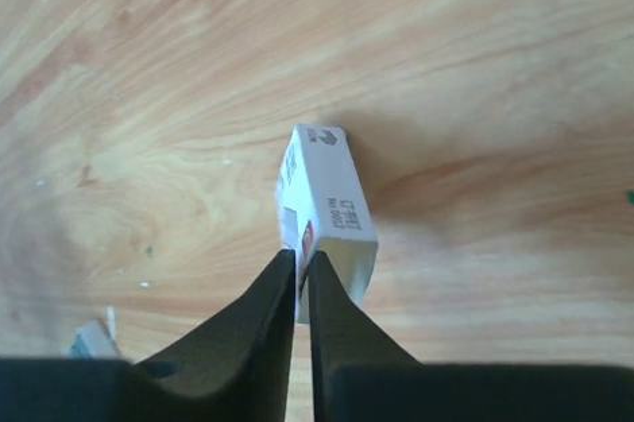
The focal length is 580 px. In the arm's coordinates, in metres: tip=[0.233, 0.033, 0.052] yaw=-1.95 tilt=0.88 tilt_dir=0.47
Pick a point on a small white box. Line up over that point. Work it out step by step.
Small white box: pixel (324, 215)
Where the gripper would land: (397, 216)
Error right in the picture ~ 0.004 m
Error up in the picture ~ 0.012 m
Picture right, in the arm's axes = (cos(yaw), sin(yaw)) = (cos(-1.95), sin(-1.95)) = (-0.370, -0.929)
Picture up, in the arm's axes = (-sin(yaw), cos(yaw)) = (0.929, -0.370)
Move = error right * picture right + error up * picture up = 0.004 * (-0.370, -0.929) + 0.012 * (0.929, -0.370) = (0.010, -0.008) m
Goal = tip + move = (0.233, 0.033) + (0.010, -0.008) = (0.243, 0.025) m
Distance to move = sqrt(0.010**2 + (-0.008)**2) = 0.013 m
Lined up before moving (within 0.02 m)? 0.013 < 0.02, so yes
